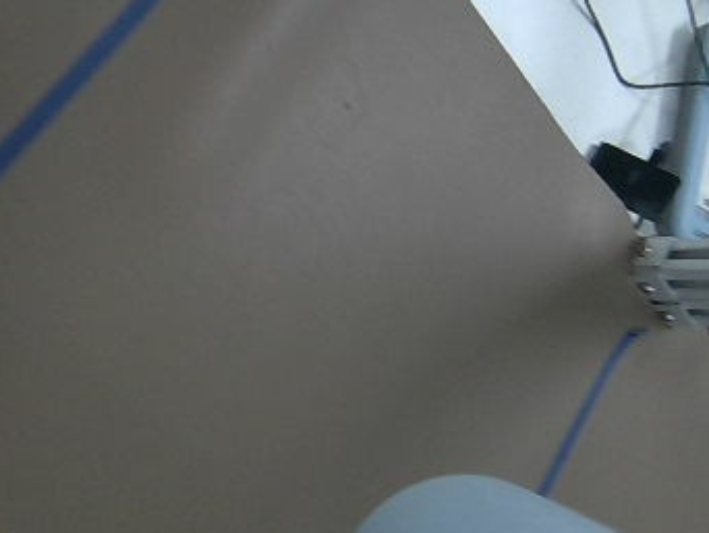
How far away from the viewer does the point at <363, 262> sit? Around 51.4 centimeters.
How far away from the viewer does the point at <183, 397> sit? Around 45.0 centimeters.
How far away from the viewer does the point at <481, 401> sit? Around 56.2 centimeters.
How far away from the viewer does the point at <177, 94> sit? Around 45.3 centimeters.
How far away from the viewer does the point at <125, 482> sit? Around 43.1 centimeters.
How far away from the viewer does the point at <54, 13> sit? Around 41.9 centimeters.
